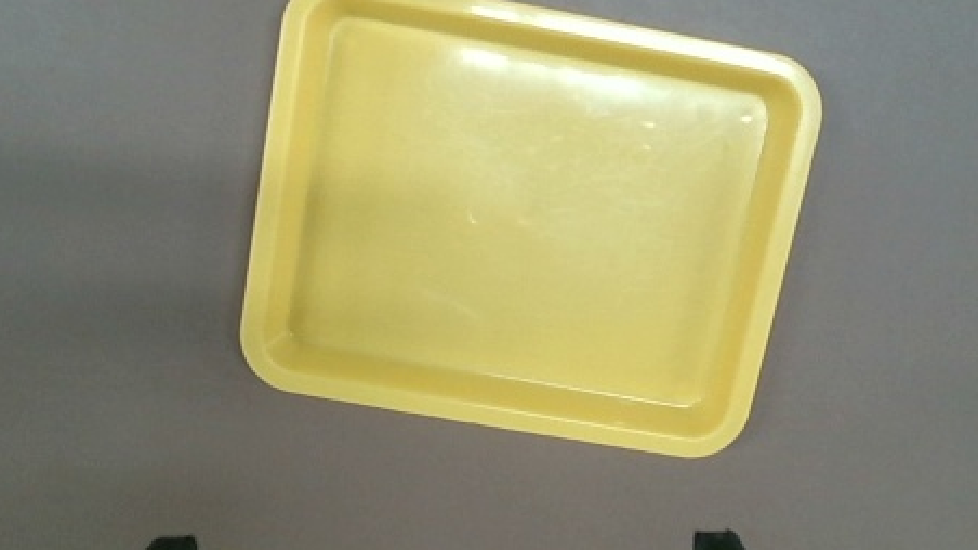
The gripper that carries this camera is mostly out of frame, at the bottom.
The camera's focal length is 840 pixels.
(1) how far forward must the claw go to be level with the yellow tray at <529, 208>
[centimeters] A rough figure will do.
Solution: About 39 cm.
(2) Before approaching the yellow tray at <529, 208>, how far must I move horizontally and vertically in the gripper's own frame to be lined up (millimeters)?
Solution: Right 32 mm, then up 37 mm.
